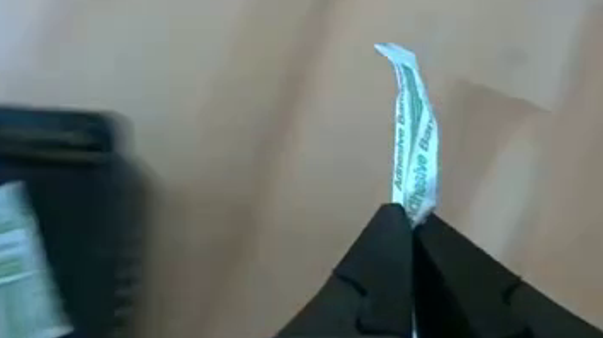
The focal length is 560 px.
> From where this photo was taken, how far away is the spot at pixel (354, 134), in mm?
212 mm
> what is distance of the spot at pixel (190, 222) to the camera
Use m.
0.220 m
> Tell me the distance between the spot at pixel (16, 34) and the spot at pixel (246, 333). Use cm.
15.6 cm
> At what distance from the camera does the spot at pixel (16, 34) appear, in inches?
9.5 in
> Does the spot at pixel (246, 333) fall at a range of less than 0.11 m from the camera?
nope
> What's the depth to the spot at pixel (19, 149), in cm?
20.4 cm
